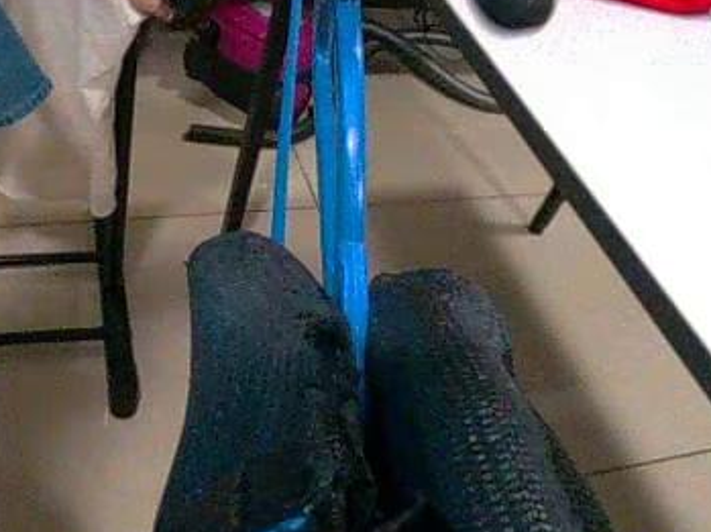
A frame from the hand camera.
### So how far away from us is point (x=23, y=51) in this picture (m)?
Around 0.670 meters.

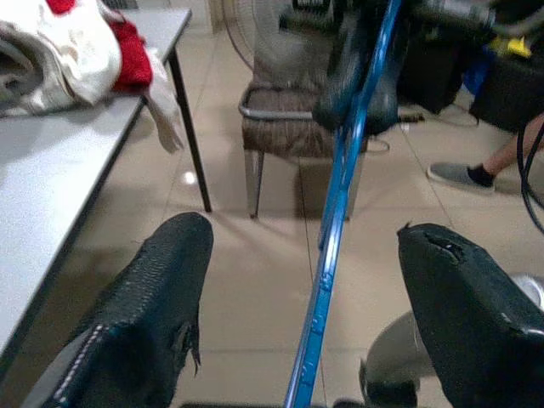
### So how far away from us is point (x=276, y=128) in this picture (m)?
Around 1.037 meters.

